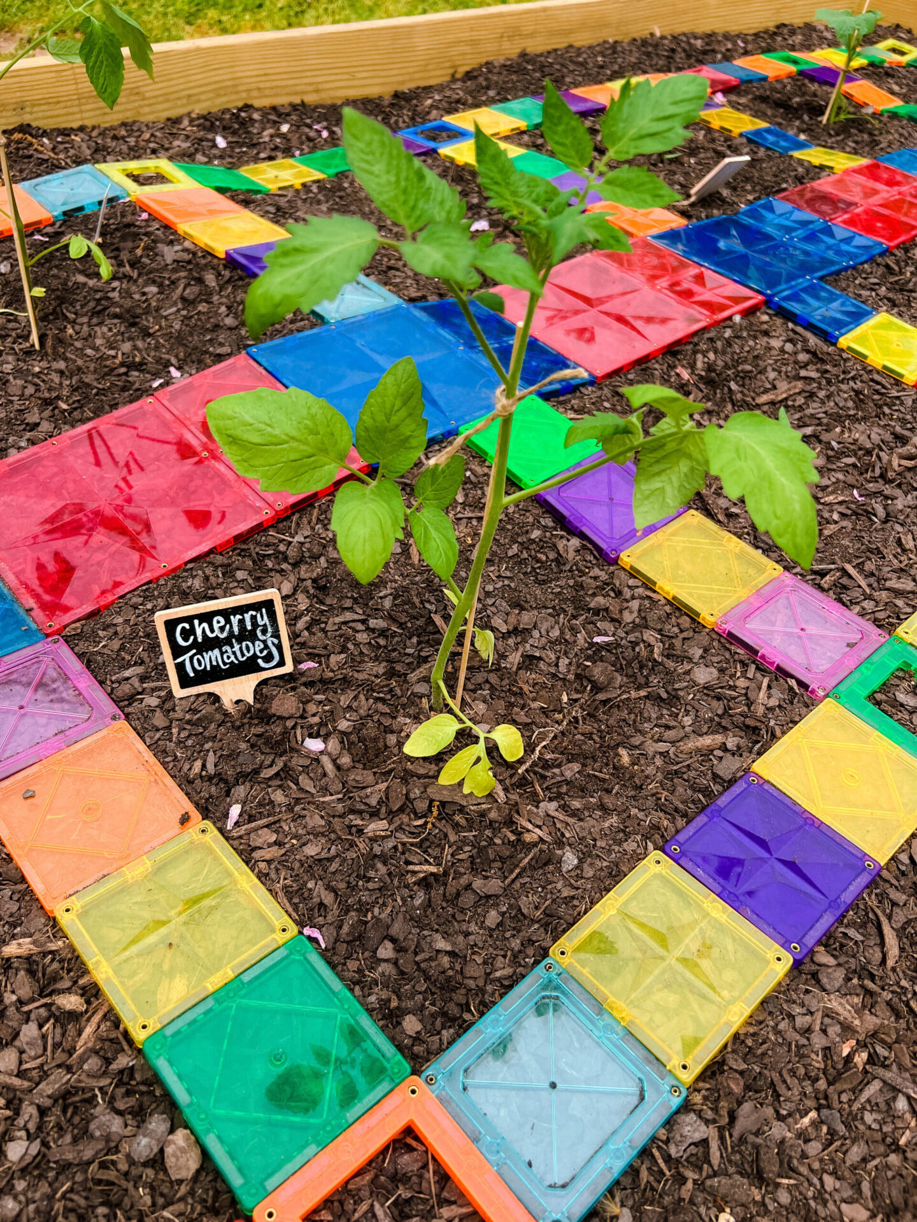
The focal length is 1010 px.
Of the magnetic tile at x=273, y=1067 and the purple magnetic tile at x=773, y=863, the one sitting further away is the purple magnetic tile.
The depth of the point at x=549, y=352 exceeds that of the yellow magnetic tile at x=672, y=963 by 25.0 cm.
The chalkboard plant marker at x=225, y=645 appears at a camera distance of 43.5 cm.
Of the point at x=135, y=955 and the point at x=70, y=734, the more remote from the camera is the point at x=70, y=734.
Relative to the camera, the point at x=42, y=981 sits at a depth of 37.5 cm.
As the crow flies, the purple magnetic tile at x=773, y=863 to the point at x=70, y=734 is 30.3 cm.
